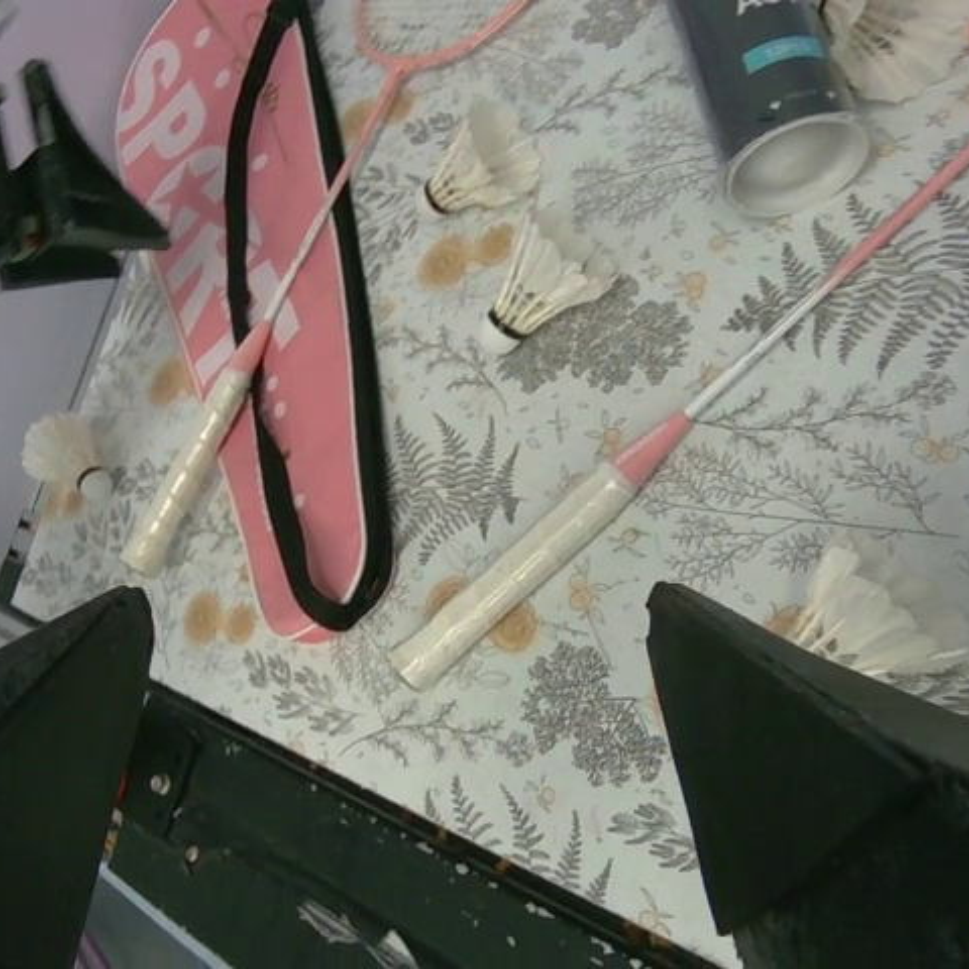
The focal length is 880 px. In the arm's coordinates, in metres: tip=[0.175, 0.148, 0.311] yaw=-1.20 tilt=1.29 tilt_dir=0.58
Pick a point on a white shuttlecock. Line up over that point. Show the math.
White shuttlecock: at (562, 273)
Going straight down, the gripper lands at: (817, 728)
Error right in the picture ≈ -0.082 m
Error up in the picture ≈ 0.239 m
Picture right, in the arm's axes = (cos(yaw), sin(yaw)) = (cos(-1.20), sin(-1.20)) = (0.362, -0.932)
Picture up, in the arm's axes = (-sin(yaw), cos(yaw)) = (0.932, 0.362)
Move = error right · picture right + error up · picture up = -0.082 · (0.362, -0.932) + 0.239 · (0.932, 0.362) = (0.193, 0.163) m
Goal = tip + move = (0.175, 0.148) + (0.193, 0.163) = (0.368, 0.311) m
Distance to move = √(0.193² + 0.163²) = 0.253 m
Lined up before the move (within 0.02 m)? 0.253 ≥ 0.02, so no
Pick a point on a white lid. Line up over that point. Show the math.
White lid: at (794, 170)
Going straight down, the gripper lands at: (817, 728)
Error right in the picture ≈ 0.035 m (measured parallel to the ground, though from here the point appears left of the landing spot)
Error up in the picture ≈ 0.271 m
Picture right, in the arm's axes = (cos(yaw), sin(yaw)) = (cos(-1.20), sin(-1.20)) = (0.362, -0.932)
Picture up, in the arm's axes = (-sin(yaw), cos(yaw)) = (0.932, 0.362)
Move = error right · picture right + error up · picture up = 0.035 · (0.362, -0.932) + 0.271 · (0.932, 0.362) = (0.265, 0.065) m
Goal = tip + move = (0.175, 0.148) + (0.265, 0.065) = (0.440, 0.213) m
Distance to move = √(0.265² + 0.065²) = 0.273 m
Lined up before the move (within 0.02 m)? 0.273 ≥ 0.02, so no
